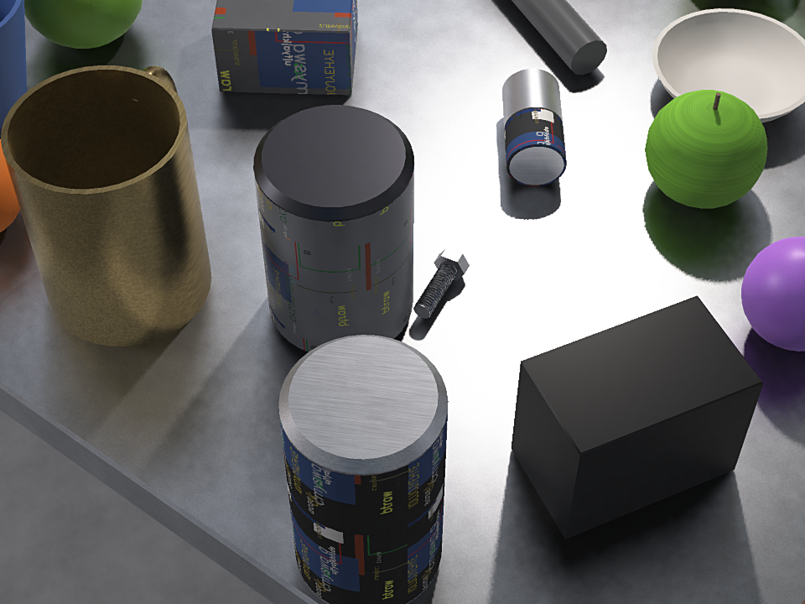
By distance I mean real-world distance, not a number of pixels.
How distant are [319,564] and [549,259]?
0.23m

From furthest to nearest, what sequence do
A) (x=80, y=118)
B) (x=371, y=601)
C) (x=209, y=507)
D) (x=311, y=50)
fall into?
(x=311, y=50) → (x=80, y=118) → (x=209, y=507) → (x=371, y=601)

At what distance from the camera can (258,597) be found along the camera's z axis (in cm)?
149.0

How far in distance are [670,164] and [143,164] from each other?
10.79 inches

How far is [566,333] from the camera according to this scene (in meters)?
0.72

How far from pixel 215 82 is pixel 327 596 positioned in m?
0.35

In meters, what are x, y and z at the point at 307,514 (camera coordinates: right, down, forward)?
(-0.038, 0.086, 0.574)

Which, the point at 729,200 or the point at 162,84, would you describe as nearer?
the point at 162,84

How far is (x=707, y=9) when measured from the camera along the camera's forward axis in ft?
2.90

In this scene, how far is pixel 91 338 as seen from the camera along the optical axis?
2.354 ft

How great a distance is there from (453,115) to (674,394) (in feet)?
0.90

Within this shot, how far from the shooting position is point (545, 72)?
0.80 metres

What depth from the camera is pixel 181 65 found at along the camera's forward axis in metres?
0.85

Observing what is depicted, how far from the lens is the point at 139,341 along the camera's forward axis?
2.353 feet

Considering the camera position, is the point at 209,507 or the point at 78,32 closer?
the point at 209,507

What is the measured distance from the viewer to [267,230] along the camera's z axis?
25.99 inches

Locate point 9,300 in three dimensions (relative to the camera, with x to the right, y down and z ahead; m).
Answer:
(-0.204, -0.001, 0.738)
